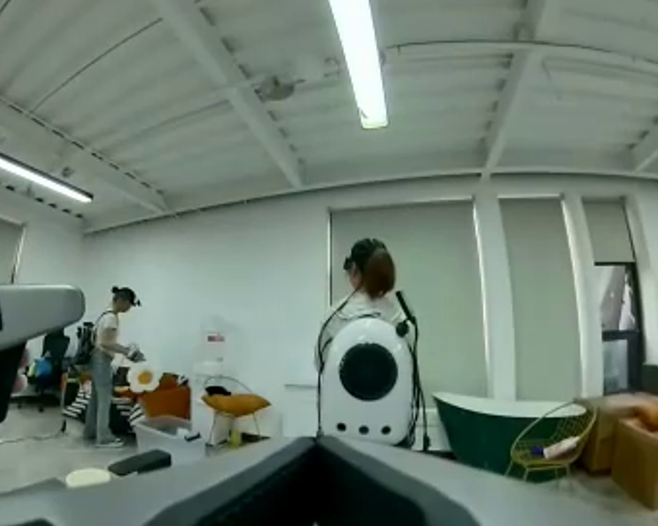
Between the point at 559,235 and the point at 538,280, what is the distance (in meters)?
0.537

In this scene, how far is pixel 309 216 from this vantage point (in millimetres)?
3123

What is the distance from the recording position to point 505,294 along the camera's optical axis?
2475mm

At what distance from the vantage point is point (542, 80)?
167.2 centimetres

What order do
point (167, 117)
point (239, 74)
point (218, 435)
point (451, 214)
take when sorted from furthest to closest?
point (451, 214) → point (218, 435) → point (167, 117) → point (239, 74)

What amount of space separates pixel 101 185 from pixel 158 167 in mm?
968

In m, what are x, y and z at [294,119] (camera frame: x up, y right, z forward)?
(1.164, -0.273, 2.263)

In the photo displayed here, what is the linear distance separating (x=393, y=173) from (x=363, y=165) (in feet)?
0.972

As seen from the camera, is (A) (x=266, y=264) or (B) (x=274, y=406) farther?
(A) (x=266, y=264)

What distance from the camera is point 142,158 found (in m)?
2.595

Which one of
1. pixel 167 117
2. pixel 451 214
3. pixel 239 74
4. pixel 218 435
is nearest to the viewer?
pixel 239 74

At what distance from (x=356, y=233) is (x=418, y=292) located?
0.865 metres

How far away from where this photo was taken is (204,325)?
9.322 feet

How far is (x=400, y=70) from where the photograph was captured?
179.0 centimetres

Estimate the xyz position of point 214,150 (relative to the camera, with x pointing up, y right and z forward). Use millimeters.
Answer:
(1089, -1076, 2622)

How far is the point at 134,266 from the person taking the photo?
3526 mm

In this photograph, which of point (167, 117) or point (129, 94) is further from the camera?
point (167, 117)

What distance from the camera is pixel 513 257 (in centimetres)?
258.1

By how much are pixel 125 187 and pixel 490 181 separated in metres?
3.847

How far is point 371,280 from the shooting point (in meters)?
1.130

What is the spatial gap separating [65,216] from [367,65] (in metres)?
4.722

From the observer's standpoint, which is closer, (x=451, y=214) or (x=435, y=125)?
(x=435, y=125)

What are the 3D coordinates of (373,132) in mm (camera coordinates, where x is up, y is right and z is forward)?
(1125, 386, 2444)
